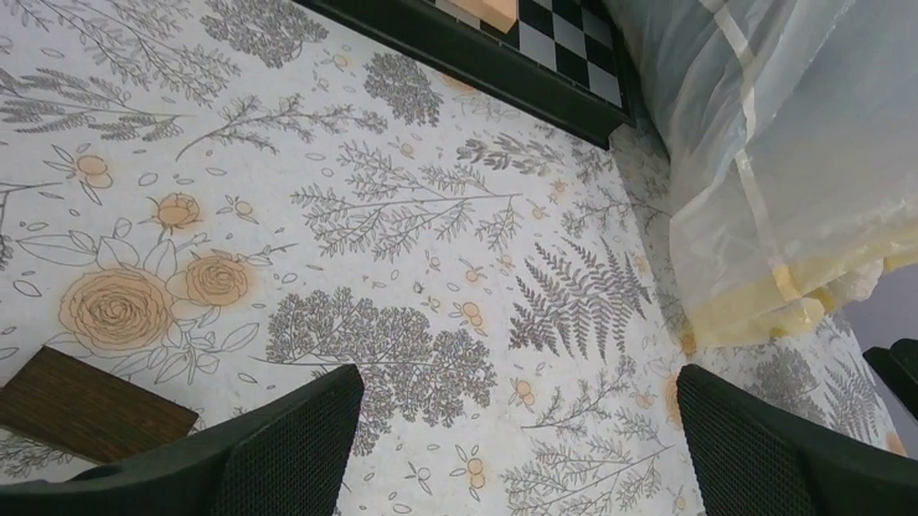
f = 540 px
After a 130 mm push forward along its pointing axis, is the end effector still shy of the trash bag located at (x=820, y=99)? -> yes
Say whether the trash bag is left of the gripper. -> no
